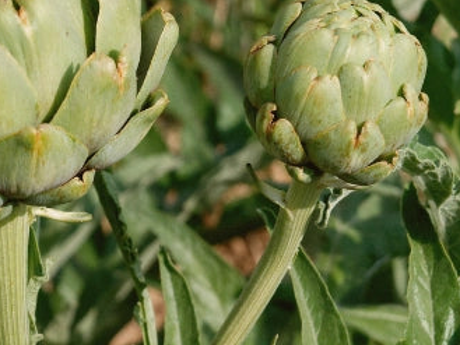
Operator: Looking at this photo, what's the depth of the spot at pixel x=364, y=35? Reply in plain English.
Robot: The depth of the spot at pixel x=364, y=35 is 24.2 inches.
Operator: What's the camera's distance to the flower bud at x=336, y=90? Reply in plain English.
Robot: The z-distance from the camera to the flower bud at x=336, y=90 is 24.1 inches.
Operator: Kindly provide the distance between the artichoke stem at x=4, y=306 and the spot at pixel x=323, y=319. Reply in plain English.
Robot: The distance from the artichoke stem at x=4, y=306 to the spot at pixel x=323, y=319 is 4.5 inches.
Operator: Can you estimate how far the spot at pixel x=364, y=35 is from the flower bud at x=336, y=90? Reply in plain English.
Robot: The flower bud at x=336, y=90 and the spot at pixel x=364, y=35 sit about 0.8 inches from each other.
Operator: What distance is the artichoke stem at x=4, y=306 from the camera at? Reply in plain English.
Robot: The distance between the lens and the artichoke stem at x=4, y=306 is 25.0 inches.
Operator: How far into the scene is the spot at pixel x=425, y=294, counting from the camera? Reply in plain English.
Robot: Looking through the camera, the spot at pixel x=425, y=294 is about 26.7 inches away.
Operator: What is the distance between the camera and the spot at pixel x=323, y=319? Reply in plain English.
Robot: The image puts the spot at pixel x=323, y=319 at a depth of 26.5 inches.
